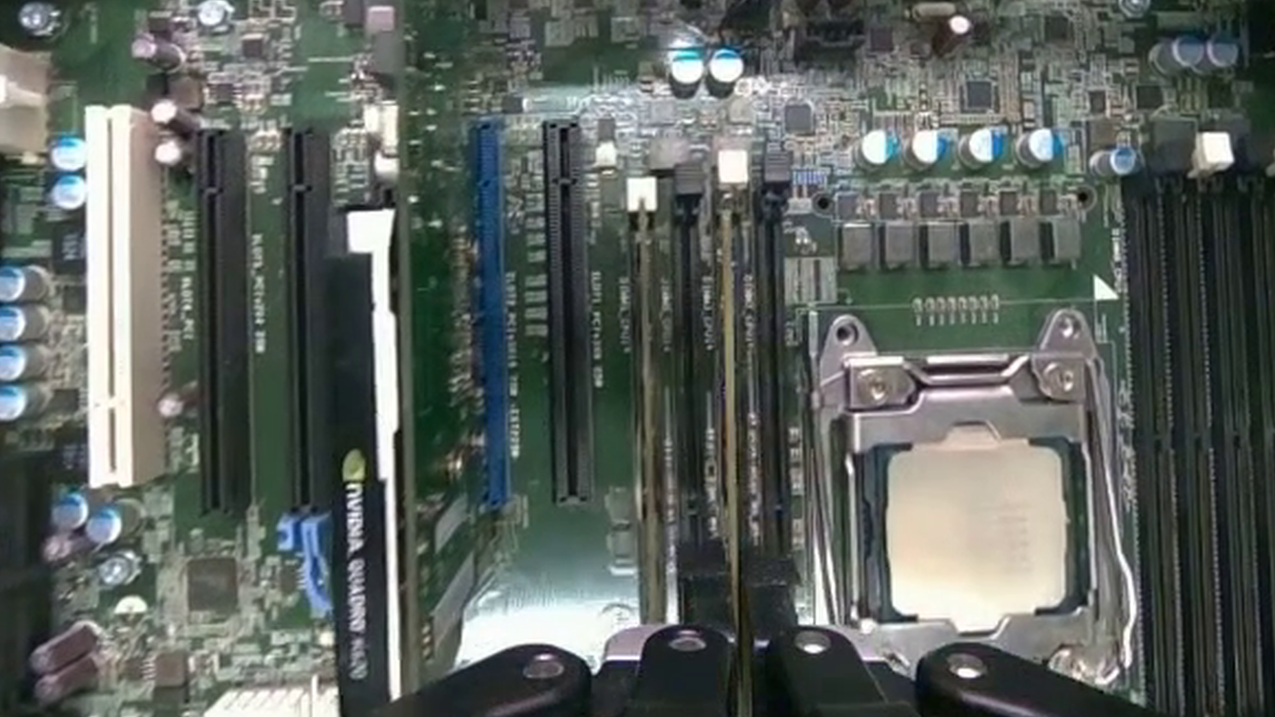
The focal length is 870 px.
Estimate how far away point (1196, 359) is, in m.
0.214
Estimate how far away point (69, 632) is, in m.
0.199
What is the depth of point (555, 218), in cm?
20.5
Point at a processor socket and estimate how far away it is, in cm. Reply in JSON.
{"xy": [970, 513], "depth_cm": 20.6}
